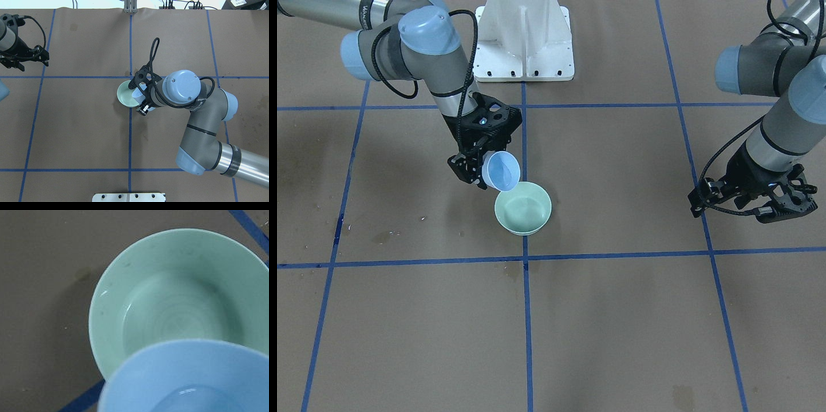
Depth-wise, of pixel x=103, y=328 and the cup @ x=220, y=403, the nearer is the cup @ x=220, y=403.
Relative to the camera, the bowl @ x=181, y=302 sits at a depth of 0.26 m.
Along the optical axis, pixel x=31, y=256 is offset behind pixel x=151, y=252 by 0.04 m.
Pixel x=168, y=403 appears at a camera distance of 0.16 m.
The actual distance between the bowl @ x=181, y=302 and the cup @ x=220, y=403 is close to 0.11 m.
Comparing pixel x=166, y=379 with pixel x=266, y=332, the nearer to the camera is pixel x=166, y=379.
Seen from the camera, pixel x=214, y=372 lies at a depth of 0.16 m.
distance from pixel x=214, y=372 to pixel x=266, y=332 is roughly 0.09 m
